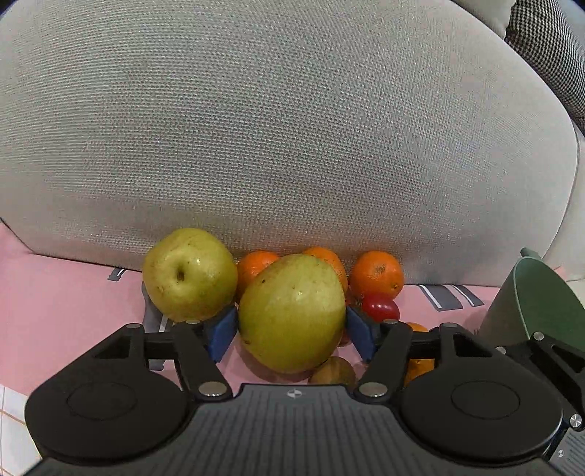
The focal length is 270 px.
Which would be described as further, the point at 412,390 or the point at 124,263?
the point at 124,263

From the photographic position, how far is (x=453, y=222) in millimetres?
217

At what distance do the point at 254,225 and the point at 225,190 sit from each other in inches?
1.29

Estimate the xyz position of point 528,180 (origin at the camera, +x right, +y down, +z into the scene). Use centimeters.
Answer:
(25.2, -7.2, 21.3)

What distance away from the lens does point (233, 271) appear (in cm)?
15.9

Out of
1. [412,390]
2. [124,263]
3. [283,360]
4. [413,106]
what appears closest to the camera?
[412,390]

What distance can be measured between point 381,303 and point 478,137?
0.160 m

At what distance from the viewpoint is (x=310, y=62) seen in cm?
13.6

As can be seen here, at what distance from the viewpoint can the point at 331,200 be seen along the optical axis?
184 millimetres

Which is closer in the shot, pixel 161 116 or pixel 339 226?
pixel 161 116

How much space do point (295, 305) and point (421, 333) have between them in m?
0.057

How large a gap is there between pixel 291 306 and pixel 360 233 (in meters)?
0.105

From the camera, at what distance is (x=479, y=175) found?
0.643 ft

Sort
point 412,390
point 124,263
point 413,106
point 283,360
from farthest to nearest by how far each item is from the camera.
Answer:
point 124,263 → point 413,106 → point 283,360 → point 412,390

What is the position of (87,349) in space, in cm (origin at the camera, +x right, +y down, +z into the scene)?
(-13.1, 6.4, 12.6)

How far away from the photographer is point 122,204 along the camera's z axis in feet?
0.518

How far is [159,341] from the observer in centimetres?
8.9

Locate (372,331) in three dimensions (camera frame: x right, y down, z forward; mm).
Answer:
(31, 35, 106)

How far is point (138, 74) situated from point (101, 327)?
159 mm

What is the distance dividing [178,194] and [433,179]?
185mm

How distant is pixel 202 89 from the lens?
13.2 centimetres

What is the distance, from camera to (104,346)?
0.231ft

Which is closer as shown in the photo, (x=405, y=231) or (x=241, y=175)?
(x=241, y=175)
